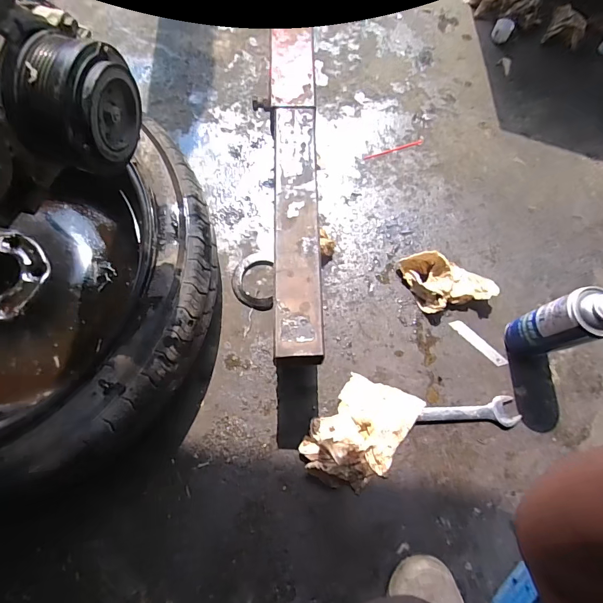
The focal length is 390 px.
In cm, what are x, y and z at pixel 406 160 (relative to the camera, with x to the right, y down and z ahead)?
(19.5, -26.2, 72.3)

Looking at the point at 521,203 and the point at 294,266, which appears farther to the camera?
the point at 521,203

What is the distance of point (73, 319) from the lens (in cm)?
59.7

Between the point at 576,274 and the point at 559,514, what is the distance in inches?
23.38

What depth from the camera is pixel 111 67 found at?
31.3 centimetres

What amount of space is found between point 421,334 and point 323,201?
284 millimetres

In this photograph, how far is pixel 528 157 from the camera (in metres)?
0.735

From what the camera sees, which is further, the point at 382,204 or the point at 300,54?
the point at 382,204

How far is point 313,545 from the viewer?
1.714 ft

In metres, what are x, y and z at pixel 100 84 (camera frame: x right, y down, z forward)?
(-0.159, -0.172, 0.307)

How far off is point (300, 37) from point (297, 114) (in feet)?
0.496

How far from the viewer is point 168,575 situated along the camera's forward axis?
50.9cm

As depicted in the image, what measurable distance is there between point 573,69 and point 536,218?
1.329ft

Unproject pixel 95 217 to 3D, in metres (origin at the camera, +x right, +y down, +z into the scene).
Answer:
(-0.353, -0.144, 0.664)

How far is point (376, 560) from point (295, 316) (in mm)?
354

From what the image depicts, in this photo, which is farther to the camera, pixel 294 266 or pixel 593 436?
pixel 593 436

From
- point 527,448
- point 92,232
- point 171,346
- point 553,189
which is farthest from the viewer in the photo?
point 553,189

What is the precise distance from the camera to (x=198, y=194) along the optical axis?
0.546 m

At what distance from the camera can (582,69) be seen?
0.831 meters

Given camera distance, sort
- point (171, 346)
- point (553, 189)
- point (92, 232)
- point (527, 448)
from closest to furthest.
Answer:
point (171, 346), point (527, 448), point (92, 232), point (553, 189)

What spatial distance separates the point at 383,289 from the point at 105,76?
470mm

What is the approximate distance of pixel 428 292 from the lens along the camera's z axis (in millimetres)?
618

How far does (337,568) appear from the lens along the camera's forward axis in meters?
0.514
